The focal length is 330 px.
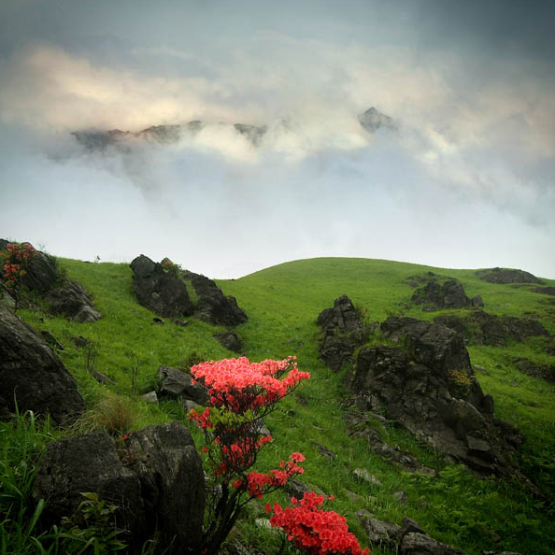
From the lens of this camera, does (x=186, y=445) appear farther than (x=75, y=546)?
Yes

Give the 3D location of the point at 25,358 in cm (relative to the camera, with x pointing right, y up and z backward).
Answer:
(-549, -177, -715)

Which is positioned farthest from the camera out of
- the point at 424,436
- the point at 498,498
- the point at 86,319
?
the point at 86,319

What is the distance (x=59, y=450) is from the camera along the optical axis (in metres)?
4.18

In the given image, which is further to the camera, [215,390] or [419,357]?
[419,357]

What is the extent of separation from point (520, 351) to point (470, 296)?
2535 cm

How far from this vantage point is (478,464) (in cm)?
1343

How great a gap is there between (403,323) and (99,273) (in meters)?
26.9

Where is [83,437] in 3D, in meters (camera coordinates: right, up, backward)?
(-2.60, -2.15, -4.41)

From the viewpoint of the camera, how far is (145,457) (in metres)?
4.65

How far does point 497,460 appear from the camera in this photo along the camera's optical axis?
1356cm

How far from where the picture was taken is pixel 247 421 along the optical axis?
15.7 ft

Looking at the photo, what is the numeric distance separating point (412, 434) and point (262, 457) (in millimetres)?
8546

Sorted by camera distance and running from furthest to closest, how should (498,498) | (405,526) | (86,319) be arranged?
(86,319) → (498,498) → (405,526)

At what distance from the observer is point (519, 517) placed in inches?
403

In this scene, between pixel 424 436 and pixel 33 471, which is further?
pixel 424 436

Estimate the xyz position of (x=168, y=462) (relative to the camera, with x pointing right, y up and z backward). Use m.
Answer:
(-1.53, -2.60, -4.63)

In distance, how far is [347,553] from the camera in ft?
13.1

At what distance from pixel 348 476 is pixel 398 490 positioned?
71.2 inches

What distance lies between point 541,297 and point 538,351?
2425 centimetres

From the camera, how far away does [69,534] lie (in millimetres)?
3368

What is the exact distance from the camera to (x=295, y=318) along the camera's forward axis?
3430 centimetres

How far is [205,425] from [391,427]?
13658mm
